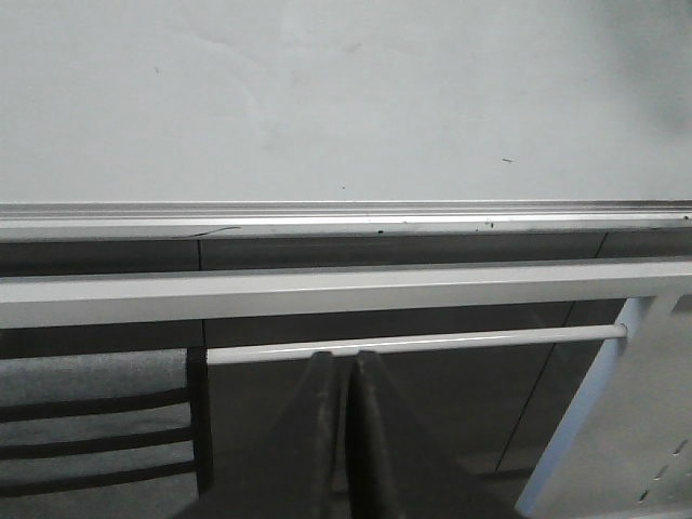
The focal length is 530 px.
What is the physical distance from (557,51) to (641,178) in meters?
0.102

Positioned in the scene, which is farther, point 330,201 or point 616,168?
point 616,168

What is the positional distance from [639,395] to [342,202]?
338 millimetres

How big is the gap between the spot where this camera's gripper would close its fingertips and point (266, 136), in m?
0.155

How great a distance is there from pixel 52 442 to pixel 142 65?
252 millimetres

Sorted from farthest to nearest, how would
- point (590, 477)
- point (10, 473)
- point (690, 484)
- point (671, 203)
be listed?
point (690, 484), point (590, 477), point (10, 473), point (671, 203)

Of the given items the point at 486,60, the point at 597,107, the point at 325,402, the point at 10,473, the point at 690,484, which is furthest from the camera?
the point at 690,484

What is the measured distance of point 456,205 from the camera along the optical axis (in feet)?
0.943

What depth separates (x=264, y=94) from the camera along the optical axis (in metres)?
0.233

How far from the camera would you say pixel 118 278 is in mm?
284

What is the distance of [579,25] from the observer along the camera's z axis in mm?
240

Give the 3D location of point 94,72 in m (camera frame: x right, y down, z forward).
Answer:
(-0.101, -0.066, 0.216)

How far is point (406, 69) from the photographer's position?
0.237 meters

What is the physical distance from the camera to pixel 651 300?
1.191 feet

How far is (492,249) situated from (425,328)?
0.235 ft

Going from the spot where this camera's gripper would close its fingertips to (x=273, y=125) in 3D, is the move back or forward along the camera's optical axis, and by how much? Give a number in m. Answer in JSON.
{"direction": "forward", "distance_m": 0.126}

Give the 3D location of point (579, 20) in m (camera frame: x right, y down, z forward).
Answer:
(0.103, -0.097, 0.238)

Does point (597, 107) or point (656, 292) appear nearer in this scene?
point (597, 107)

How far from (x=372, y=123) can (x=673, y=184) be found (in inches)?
7.27

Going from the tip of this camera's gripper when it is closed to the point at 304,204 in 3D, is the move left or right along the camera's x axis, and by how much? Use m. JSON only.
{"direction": "left", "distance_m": 0.021}

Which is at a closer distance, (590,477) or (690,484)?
(590,477)

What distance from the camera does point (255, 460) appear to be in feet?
0.238

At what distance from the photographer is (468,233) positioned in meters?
0.296

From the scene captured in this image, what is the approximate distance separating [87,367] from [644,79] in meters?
0.334

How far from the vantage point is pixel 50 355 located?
304mm

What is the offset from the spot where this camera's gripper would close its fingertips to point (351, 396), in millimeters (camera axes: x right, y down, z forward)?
(1, -4, -17)

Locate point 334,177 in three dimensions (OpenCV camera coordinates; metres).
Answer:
(-0.006, -0.030, 0.264)
